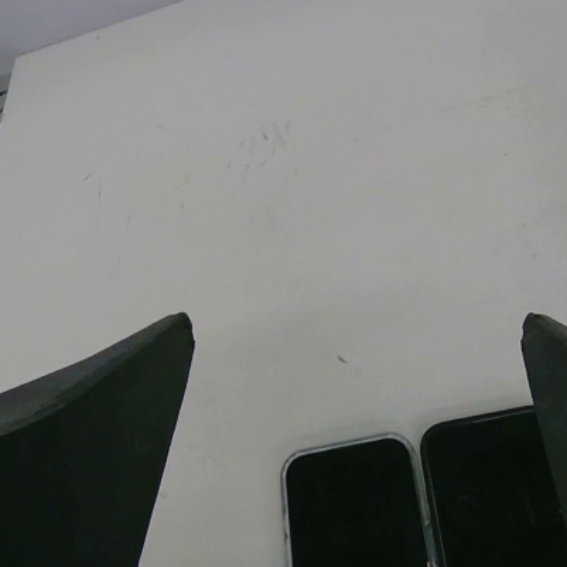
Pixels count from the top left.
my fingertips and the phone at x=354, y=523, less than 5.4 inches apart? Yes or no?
no
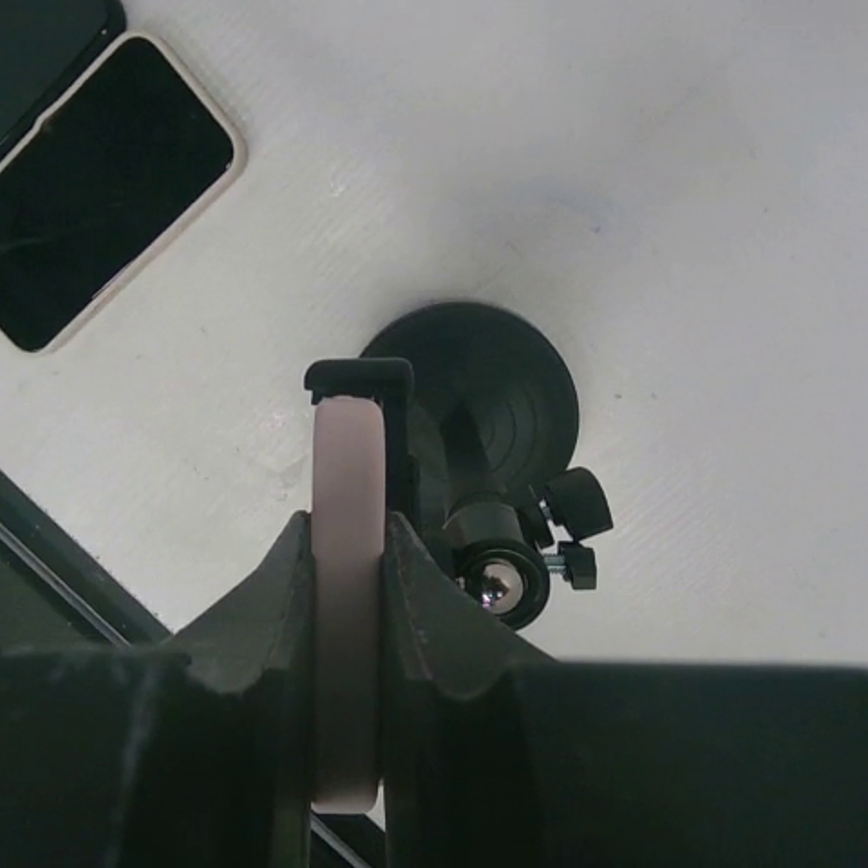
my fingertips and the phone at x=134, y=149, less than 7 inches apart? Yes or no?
no
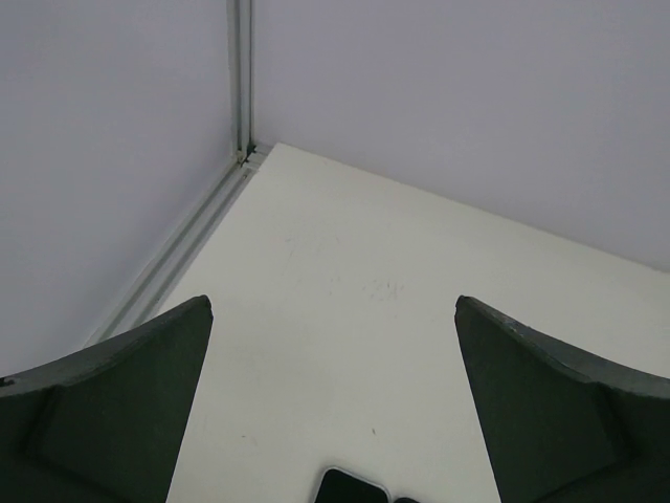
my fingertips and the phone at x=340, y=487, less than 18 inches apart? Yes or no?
yes
